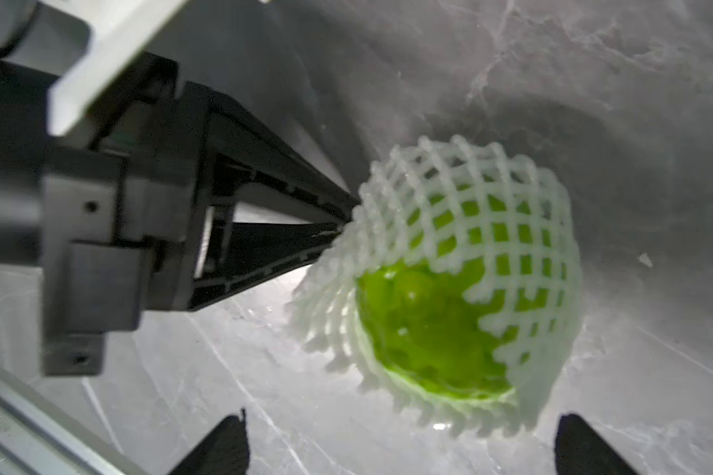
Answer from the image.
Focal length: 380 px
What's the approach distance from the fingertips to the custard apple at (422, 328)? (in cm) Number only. 2.5
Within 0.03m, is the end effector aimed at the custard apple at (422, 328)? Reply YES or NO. YES.
